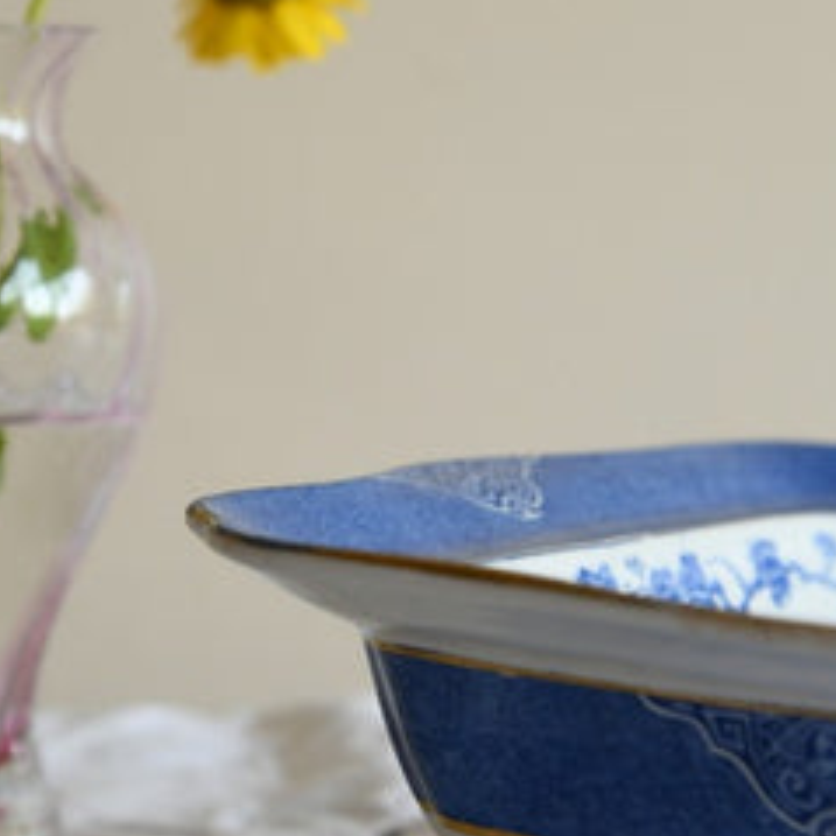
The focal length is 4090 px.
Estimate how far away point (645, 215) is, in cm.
102.8
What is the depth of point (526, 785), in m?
0.593
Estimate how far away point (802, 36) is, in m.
1.028
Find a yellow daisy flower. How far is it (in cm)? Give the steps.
Pixel: (267, 15)
Opposite edges: (180, 29), (365, 1)
Size in pixels = √((365 − 180)² + (29 − 1)²) = 187 px
Actual size ≈ 3.6 cm
Depth = focal length × actual size ÷ size in pixels = 4090 × 3.6 ÷ 187 = 78.7 cm
